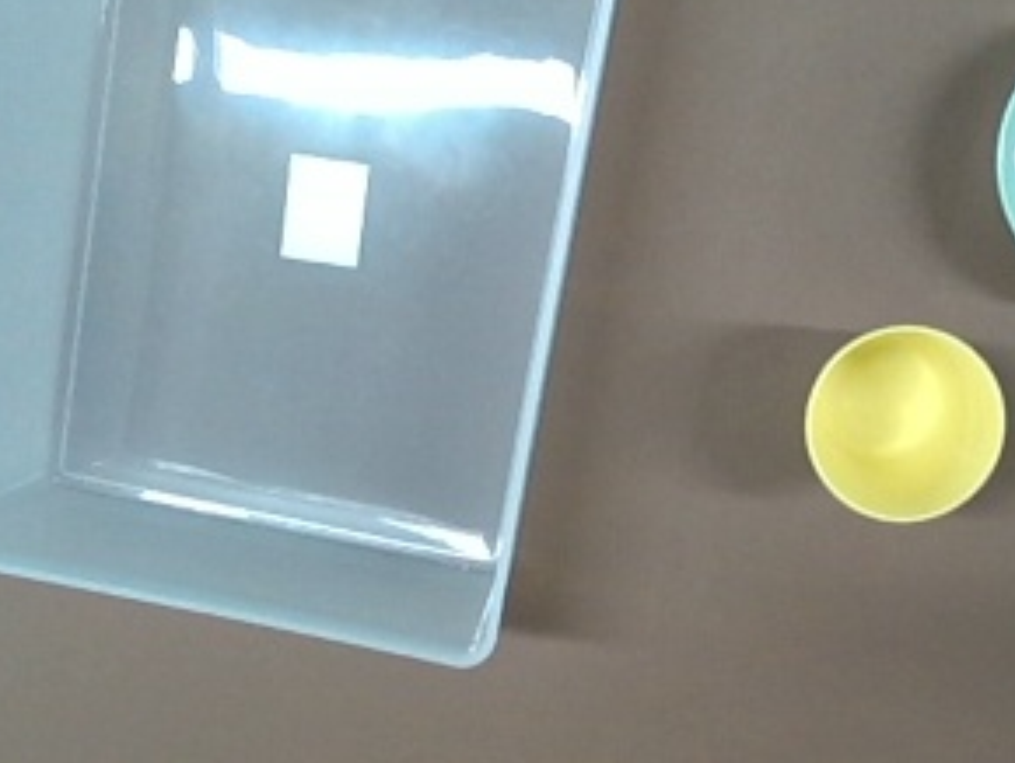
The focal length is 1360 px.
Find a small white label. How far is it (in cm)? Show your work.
Pixel: (323, 229)
Edge pixels: (318, 264), (330, 160)
Apparent span = √((330 - 318)² + (264 - 160)²) = 105 px
Physical span ≈ 4.6 cm
Depth = focal length × physical span / apparent span = 1360 × 4.6 / 105 = 59.6 cm
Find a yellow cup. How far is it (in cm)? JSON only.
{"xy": [904, 411], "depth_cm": 60.3}
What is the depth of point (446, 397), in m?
0.61
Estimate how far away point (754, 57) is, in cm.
58.6
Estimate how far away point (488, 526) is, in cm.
62.4
